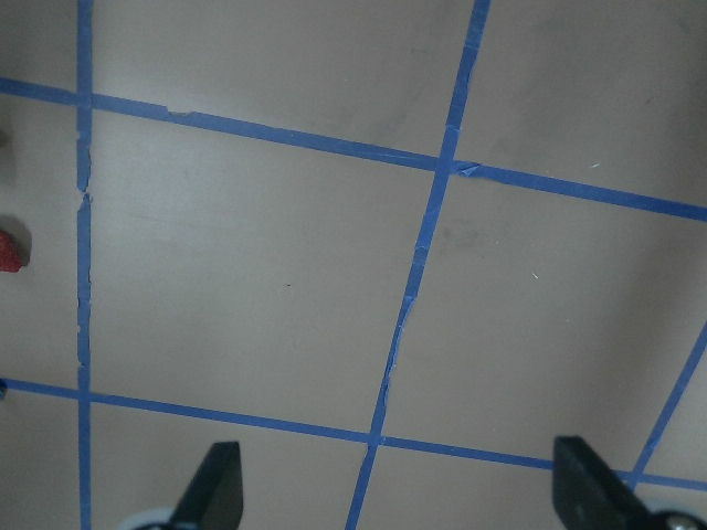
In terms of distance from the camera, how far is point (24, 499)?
459 millimetres

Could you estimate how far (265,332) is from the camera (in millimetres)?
398

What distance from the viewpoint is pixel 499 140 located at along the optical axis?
34.5 cm

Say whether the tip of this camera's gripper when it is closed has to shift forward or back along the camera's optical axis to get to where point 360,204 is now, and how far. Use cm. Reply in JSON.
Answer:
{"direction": "forward", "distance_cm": 20.1}

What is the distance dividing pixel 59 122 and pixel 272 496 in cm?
34.6

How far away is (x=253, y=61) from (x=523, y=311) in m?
0.262

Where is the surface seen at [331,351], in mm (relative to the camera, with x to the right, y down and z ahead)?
(-18, 67, 404)

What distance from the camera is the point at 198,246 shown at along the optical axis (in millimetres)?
372

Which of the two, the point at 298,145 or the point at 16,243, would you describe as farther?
the point at 16,243

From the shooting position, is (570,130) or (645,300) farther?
(645,300)

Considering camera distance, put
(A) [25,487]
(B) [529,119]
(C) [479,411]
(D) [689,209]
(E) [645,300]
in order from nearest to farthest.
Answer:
(B) [529,119] < (D) [689,209] < (E) [645,300] < (C) [479,411] < (A) [25,487]

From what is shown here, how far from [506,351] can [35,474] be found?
0.419m

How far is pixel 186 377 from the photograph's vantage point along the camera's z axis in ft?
1.352

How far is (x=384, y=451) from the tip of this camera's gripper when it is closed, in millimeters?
297

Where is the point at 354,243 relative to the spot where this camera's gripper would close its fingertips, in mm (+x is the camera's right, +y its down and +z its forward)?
(-13, -75, 211)

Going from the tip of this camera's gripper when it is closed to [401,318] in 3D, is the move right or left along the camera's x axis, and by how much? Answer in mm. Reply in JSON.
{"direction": "right", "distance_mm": 23}

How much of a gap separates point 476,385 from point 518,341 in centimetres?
5.0

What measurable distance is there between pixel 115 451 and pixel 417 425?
0.849ft

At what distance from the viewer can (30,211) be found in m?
0.361

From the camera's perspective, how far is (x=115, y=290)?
1.260 feet

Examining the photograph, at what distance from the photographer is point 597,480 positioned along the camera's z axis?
0.392ft

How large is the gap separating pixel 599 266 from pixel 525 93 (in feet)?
0.459

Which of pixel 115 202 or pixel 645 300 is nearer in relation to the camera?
pixel 115 202

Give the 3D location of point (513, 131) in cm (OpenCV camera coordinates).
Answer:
(10.6, -9.0, 34.3)

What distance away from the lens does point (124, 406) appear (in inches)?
16.63

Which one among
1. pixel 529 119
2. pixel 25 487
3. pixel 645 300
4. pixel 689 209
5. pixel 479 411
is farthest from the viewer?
pixel 25 487

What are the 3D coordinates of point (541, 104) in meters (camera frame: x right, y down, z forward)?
(0.122, -0.107, 0.337)
